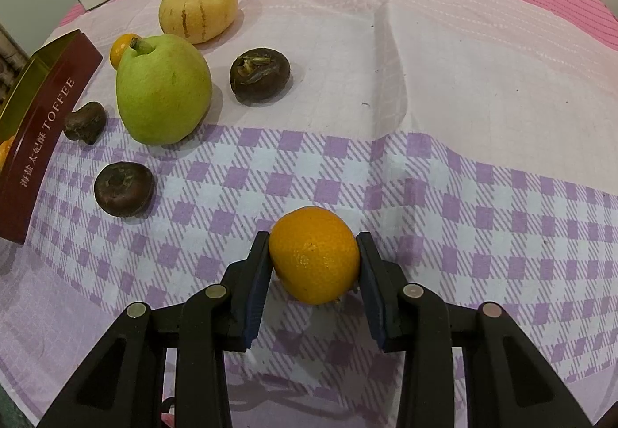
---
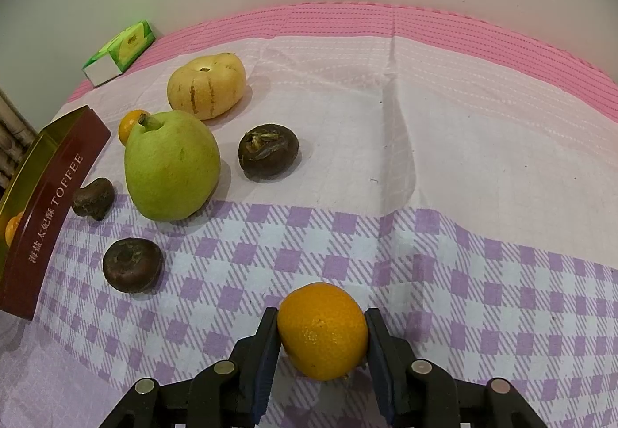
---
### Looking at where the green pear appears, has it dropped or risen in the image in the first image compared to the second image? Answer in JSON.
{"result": "risen"}

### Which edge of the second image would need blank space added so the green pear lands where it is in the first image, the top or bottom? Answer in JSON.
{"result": "bottom"}

